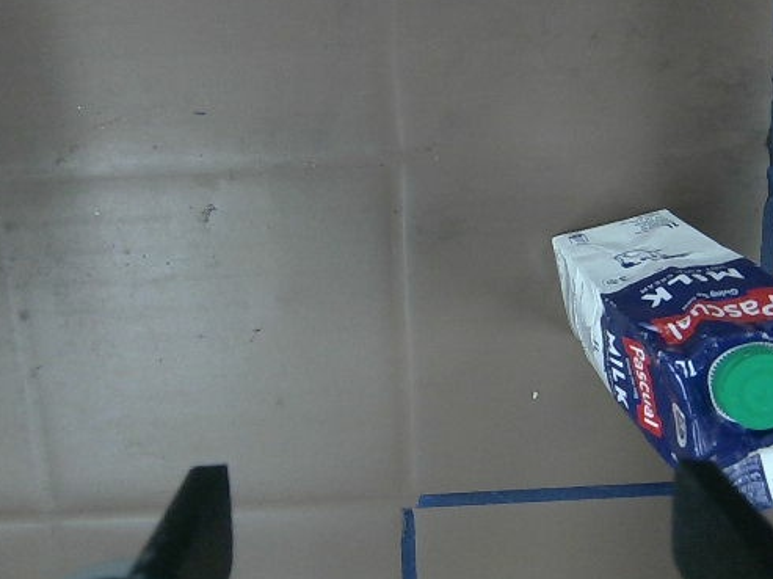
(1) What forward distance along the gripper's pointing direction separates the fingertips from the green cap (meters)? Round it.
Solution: About 0.12 m along the axis.
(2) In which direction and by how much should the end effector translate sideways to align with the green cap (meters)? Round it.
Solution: For the green cap: 0.13 m right.
